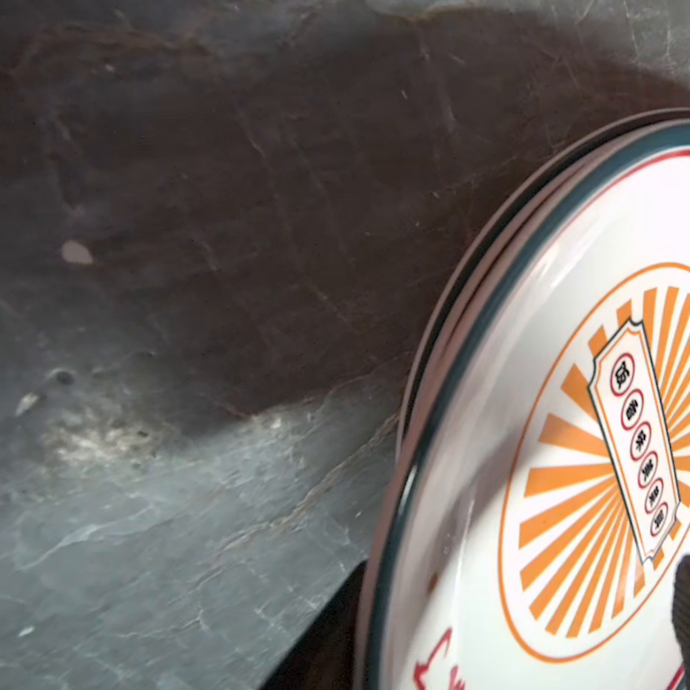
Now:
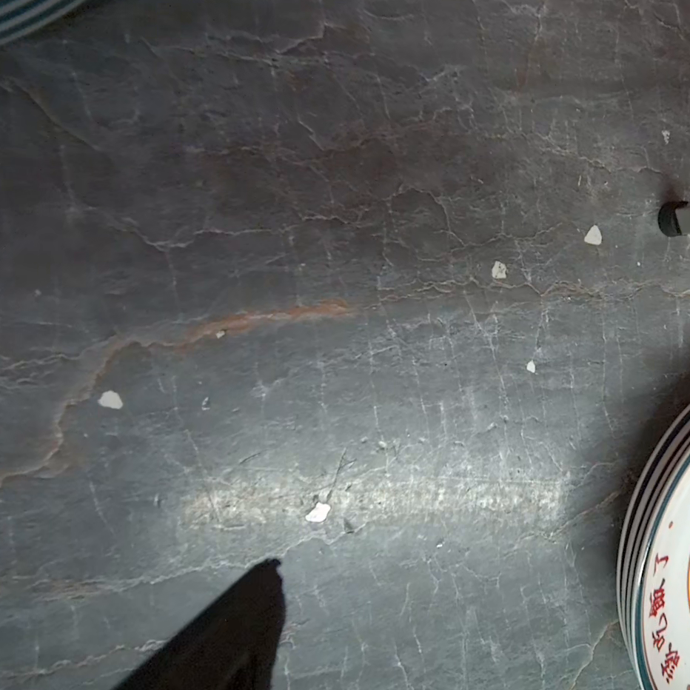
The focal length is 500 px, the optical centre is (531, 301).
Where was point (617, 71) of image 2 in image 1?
out of view
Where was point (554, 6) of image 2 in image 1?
out of view
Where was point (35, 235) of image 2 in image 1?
out of view
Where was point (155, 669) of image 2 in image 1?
on the gripper
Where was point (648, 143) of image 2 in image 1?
out of view
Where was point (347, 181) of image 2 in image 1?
out of view
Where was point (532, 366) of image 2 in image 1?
[76, 249]
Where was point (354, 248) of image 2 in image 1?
out of view
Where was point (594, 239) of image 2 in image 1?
out of view
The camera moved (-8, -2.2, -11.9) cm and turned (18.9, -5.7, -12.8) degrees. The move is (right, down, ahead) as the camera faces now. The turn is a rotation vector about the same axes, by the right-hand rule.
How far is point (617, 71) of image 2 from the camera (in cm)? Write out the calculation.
In image 1: out of view, so can't triangulate
Depth ≈ 22.8 cm
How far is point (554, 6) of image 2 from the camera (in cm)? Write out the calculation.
In image 1: out of view, so can't triangulate
Depth ≈ 21.4 cm
